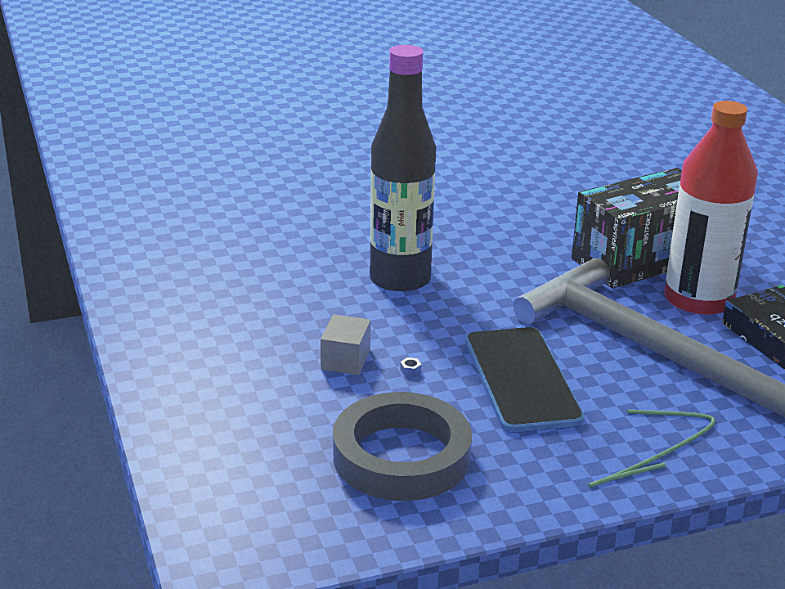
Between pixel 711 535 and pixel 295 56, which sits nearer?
pixel 295 56

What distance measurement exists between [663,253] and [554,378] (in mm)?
233

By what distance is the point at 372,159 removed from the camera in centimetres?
121.4

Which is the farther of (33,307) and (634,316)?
(33,307)

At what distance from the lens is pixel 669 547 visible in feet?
7.46

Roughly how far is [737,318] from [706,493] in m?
0.24

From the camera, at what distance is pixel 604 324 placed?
120.1cm

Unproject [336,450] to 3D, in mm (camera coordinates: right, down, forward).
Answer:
(-43, 120, 1014)

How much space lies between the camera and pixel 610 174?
149.3cm

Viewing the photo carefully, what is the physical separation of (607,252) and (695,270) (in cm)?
8.9

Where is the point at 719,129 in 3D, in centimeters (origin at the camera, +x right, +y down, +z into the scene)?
(29.0, -14.6, 116.6)

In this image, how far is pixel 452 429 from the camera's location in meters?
1.03

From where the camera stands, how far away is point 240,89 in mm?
1688

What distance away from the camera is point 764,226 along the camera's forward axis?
1.39 m

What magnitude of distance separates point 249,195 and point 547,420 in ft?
1.65

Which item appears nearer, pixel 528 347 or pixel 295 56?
pixel 528 347

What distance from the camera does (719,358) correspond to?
44.32 inches
